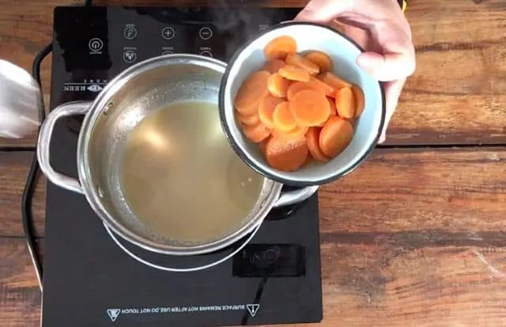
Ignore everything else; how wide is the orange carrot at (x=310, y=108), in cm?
3.7
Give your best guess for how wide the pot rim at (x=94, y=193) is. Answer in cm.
18.2
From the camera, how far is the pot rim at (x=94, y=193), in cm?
100.3
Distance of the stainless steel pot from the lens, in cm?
108.0
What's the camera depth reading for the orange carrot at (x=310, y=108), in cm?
96.3
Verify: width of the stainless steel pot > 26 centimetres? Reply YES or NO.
NO
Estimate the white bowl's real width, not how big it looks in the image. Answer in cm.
14.4
